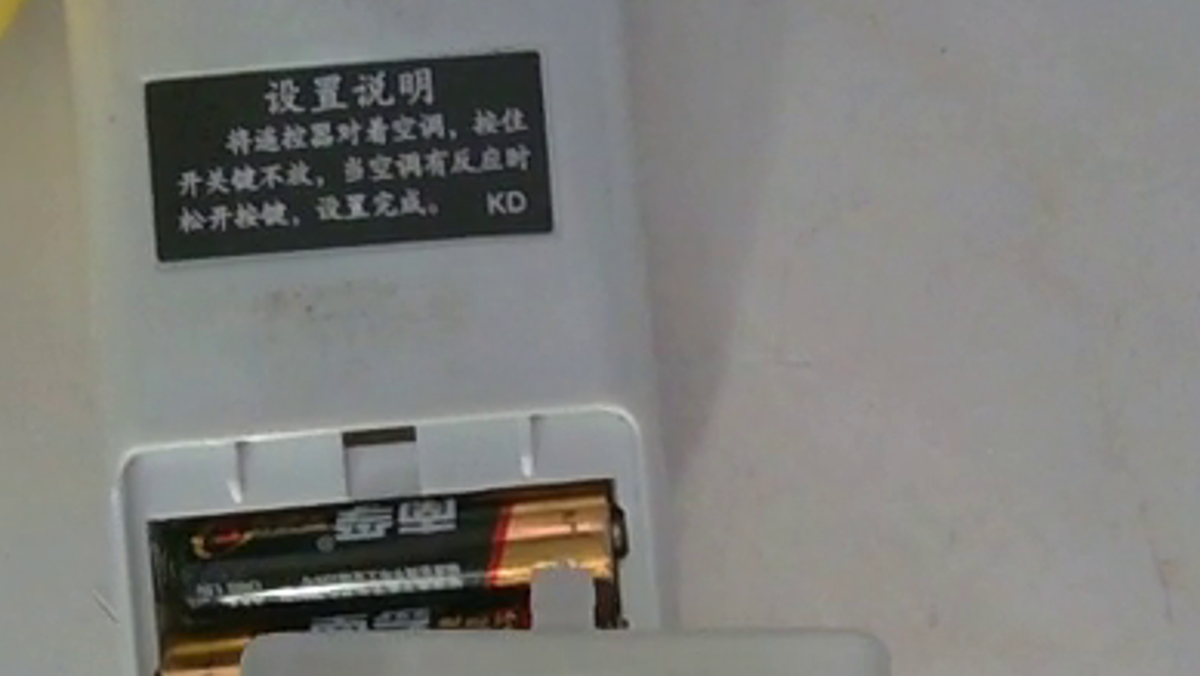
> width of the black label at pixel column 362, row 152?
1.6 cm
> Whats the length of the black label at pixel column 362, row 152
3.6 cm
